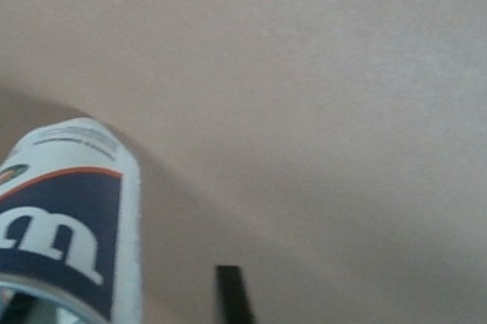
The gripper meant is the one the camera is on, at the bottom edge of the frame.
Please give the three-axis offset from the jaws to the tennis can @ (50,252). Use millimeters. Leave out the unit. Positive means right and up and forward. -24, 20, -3
